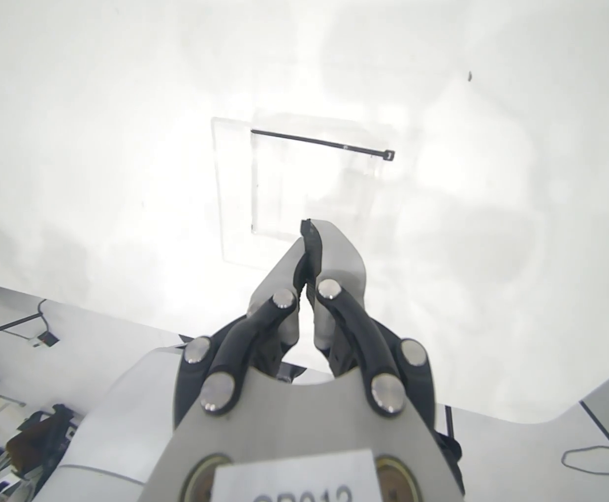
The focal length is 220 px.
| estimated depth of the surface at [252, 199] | 0.180 m |
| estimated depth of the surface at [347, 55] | 0.113 m |
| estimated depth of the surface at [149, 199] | 0.211 m |
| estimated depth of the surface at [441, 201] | 0.138 m |
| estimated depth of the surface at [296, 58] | 0.121 m |
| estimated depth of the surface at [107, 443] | 0.393 m |
